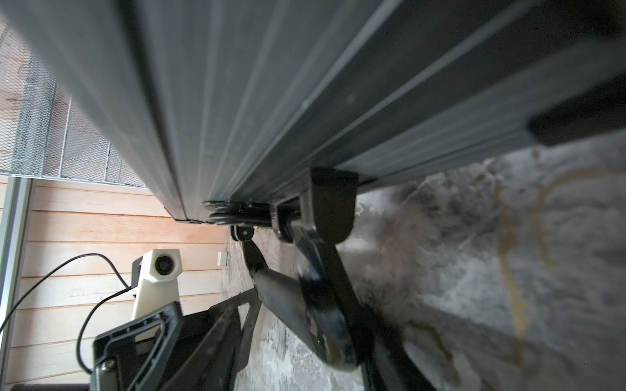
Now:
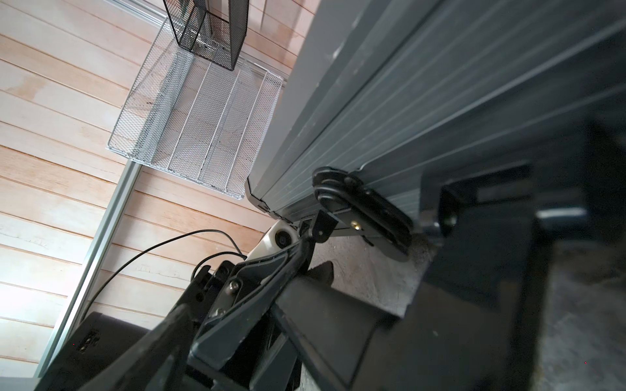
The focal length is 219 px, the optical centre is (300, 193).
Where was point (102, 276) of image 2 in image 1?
[22, 316]
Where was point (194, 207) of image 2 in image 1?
[119, 212]
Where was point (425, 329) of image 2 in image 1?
on the gripper
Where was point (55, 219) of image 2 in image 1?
out of view
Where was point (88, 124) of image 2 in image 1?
out of view
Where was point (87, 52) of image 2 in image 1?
out of view
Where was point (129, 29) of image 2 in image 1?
out of view
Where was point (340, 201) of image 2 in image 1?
moved
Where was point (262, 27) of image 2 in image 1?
out of view
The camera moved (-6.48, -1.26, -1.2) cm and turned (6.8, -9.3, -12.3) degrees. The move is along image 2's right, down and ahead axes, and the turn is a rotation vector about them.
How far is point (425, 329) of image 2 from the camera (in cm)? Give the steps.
Match in image 1: it moves with the camera, so can't triangulate
Estimated depth ≈ 4.7 cm
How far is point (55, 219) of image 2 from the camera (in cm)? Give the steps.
Match in image 1: out of view, so can't triangulate
Estimated depth ≈ 52.3 cm
